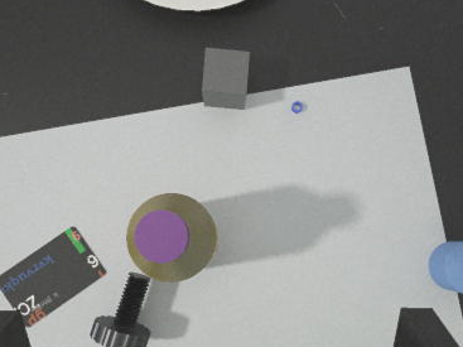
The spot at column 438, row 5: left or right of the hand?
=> My answer: right.
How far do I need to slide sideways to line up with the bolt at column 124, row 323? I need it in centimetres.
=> Best guess: 8.9 centimetres left.
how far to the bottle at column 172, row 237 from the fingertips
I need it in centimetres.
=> 11.4 centimetres.
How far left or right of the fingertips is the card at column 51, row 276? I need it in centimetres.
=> 16.4 centimetres left.
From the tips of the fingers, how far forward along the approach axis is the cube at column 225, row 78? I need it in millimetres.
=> Approx. 262 millimetres.
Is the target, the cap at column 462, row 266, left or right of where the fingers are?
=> Easy: right.
